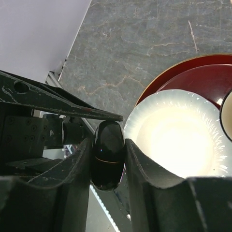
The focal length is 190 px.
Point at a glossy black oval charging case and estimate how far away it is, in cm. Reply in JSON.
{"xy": [107, 154], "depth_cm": 12.3}
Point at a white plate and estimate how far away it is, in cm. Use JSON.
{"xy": [175, 136], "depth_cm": 34.7}
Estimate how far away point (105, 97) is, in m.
0.507
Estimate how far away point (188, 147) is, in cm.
32.9
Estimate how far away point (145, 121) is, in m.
0.374
